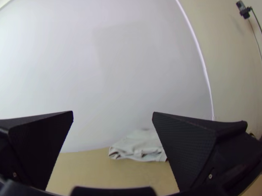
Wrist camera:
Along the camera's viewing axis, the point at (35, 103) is 54 cm out.
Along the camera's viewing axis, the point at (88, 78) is 57 cm out.
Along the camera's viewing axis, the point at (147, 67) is 61 cm out.
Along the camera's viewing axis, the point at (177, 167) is 7 cm out.
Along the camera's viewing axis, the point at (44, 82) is 54 cm out.
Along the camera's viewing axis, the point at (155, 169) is 32 cm out.
